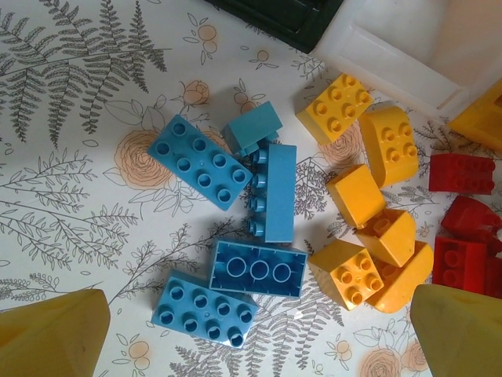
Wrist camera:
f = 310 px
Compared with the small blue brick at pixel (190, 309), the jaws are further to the right in the image.
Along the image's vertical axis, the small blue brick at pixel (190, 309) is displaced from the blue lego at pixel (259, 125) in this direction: down.
